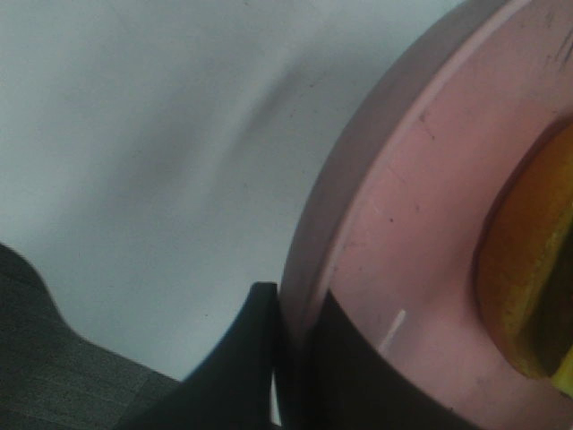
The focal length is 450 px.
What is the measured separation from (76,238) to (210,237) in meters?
0.065

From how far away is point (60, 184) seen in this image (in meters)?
0.201

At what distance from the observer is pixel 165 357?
0.246 m

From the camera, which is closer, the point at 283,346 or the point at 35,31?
the point at 283,346

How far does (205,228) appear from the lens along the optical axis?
0.240m

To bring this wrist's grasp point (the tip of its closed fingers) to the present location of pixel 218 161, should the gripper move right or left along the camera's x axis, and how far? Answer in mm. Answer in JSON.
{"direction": "left", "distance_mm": 36}

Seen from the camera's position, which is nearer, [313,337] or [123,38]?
[313,337]

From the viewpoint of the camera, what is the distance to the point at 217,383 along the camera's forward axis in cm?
7.1

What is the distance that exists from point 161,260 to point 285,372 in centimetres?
15.4

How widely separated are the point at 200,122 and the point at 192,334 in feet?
0.381

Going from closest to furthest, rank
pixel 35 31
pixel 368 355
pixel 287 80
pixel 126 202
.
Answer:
pixel 368 355 < pixel 35 31 < pixel 126 202 < pixel 287 80

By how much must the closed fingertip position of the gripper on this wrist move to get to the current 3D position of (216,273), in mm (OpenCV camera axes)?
(-39, 10, 128)

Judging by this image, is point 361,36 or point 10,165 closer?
point 10,165

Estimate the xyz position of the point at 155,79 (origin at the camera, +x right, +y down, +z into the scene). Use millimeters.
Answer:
(-61, -55, 208)

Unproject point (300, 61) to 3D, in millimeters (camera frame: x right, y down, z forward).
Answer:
(7, -74, 244)

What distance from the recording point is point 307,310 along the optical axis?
0.095m

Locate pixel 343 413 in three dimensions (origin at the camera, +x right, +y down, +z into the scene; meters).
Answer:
(0.008, 0.030, 0.063)

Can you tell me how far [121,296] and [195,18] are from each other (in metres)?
0.141

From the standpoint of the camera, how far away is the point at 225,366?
0.252 ft

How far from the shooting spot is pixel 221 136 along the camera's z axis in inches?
9.12

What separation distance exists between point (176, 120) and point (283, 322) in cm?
14.7

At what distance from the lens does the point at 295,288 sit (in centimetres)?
9.3

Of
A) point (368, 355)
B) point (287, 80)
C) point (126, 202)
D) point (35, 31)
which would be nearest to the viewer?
point (368, 355)

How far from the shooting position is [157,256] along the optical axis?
231 millimetres

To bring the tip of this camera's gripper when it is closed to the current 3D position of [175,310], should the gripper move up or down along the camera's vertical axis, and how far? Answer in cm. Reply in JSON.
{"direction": "down", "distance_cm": 2.9}

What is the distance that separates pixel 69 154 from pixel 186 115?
0.182 ft

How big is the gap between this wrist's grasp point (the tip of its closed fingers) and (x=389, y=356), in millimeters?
32
